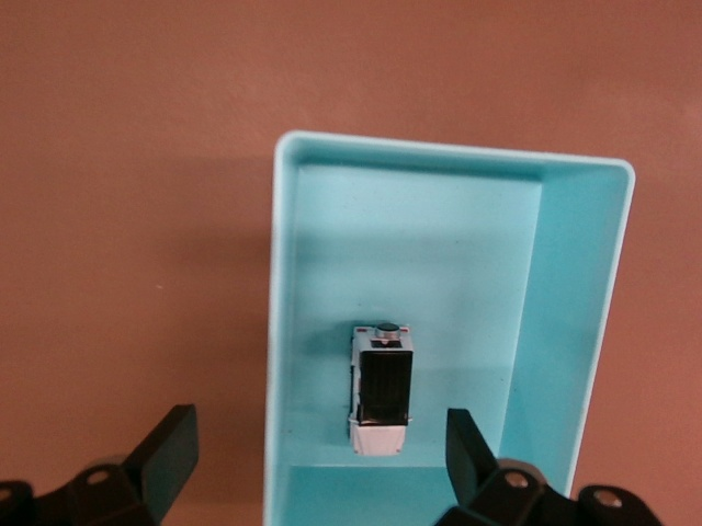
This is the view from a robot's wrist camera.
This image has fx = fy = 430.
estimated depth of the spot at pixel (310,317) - 38.8 cm.
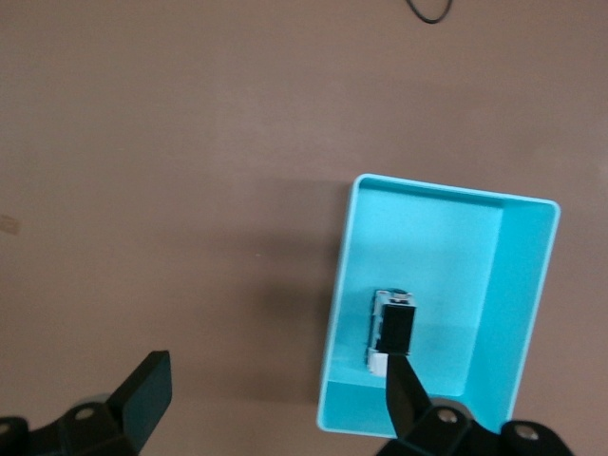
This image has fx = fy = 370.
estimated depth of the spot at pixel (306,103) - 49.4 cm.
